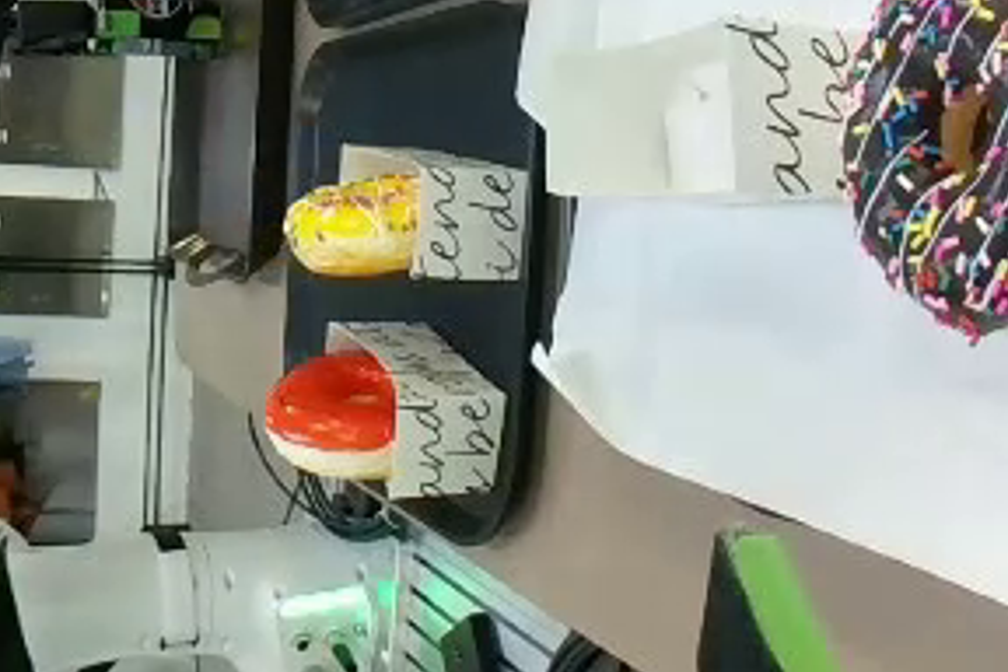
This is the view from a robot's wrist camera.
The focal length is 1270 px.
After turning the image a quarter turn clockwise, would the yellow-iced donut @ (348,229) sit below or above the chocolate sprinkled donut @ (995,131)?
Above.
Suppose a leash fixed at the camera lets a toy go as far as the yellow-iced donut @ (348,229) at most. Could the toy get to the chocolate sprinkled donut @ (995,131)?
Yes.
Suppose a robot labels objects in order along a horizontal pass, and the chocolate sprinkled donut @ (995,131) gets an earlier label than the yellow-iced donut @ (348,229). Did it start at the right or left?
Right.
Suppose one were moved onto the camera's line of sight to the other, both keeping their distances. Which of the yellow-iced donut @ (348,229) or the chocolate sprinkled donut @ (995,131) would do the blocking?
The chocolate sprinkled donut.
